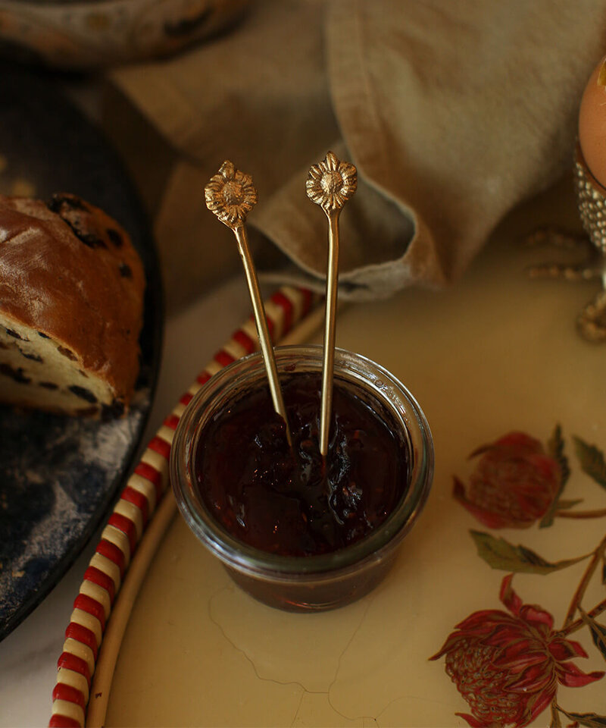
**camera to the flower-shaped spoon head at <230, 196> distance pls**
29.4 cm

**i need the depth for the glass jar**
28.8 cm

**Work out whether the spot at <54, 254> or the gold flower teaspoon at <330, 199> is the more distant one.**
the spot at <54, 254>

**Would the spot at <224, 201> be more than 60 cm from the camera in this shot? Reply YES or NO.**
NO

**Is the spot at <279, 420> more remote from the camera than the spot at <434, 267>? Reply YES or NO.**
NO

